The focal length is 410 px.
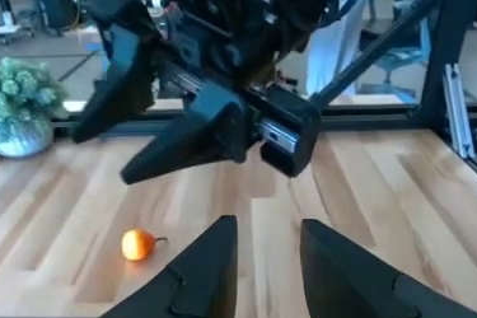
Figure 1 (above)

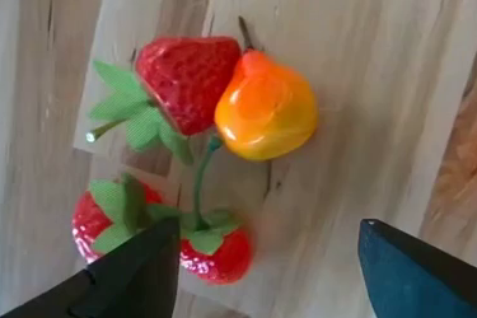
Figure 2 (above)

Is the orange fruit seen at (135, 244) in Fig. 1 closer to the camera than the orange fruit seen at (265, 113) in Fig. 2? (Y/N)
N
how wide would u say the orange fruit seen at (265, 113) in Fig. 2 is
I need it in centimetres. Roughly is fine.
3cm
